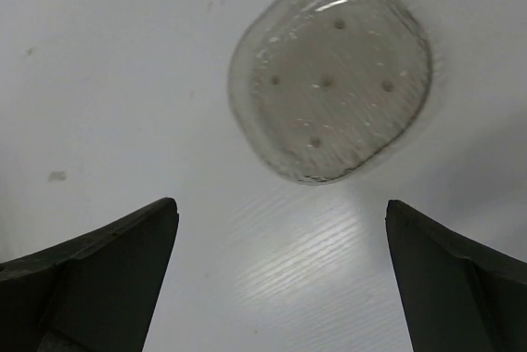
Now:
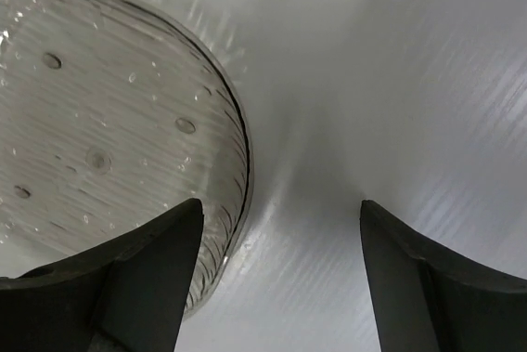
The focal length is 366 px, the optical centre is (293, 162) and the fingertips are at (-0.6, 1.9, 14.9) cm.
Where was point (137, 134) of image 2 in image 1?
[357, 78]
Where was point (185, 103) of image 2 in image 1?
[394, 74]
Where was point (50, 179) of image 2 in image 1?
[293, 81]
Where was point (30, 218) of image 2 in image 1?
[267, 96]
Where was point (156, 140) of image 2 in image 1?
[365, 86]
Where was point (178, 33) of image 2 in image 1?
[417, 37]
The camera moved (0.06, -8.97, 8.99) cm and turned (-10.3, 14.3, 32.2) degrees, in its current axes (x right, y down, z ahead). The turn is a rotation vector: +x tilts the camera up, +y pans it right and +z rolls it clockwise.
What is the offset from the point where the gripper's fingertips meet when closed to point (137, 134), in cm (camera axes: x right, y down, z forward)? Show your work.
Same point in image 1: (357, 78)
Lens distortion: small
Corrected for the turn = (357, 78) rotated by (10.3, -14.3, -32.2) degrees = (193, 10)
Shift in y = 10 - 134 = -124 px
Pixels from centre = 10 - 162 = -152 px
Depth = (focal length × move down - pixels from centre × move ahead) / shift = (366 × (-8.97) - (-152) × 8.99) / (-124) = (-3283.02 - (-1366.48)) / (-124) = -1916.54 / (-124) = 15.5 cm
Right of the camera = (x - centre x) × depth / focal length = (137 - 293) × 15.5 / 366 = -6.6 cm
Down from the camera = (y - centre y) × depth / focal length = (134 - 162) × 15.5 / 366 = -1.2 cm
From the fingertips = (right, down, depth) - fingertips = (-6.6, -1.2, 15.5) - (-0.6, 1.9, 14.9) = (-6.0, -3.1, 0.6) cm
Between the fingers? no
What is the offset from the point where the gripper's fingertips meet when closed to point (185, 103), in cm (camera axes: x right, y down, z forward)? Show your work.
Same point in image 1: (394, 74)
Lens distortion: small
Corrected for the turn = (394, 74) rotated by (10.3, -14.3, -32.2) degrees = (225, -12)
Shift in y = -12 - 103 = -115 px
Pixels from centre = -12 - 162 = -174 px
Depth = (focal length × move down - pixels from centre × move ahead) / shift = (366 × (-8.97) - (-174) × 8.99) / (-115) = (-3283.02 - (-1564.26)) / (-115) = -1718.76 / (-115) = 14.9 cm
Right of the camera = (x - centre x) × depth / focal length = (185 - 293) × 14.9 / 366 = -4.4 cm
Down from the camera = (y - centre y) × depth / focal length = (103 - 162) × 14.9 / 366 = -2.4 cm
From the fingertips = (right, down, depth) - fingertips = (-4.4, -2.4, 14.9) - (-0.6, 1.9, 14.9) = (-3.8, -4.3, 0.0) cm
Between the fingers? no
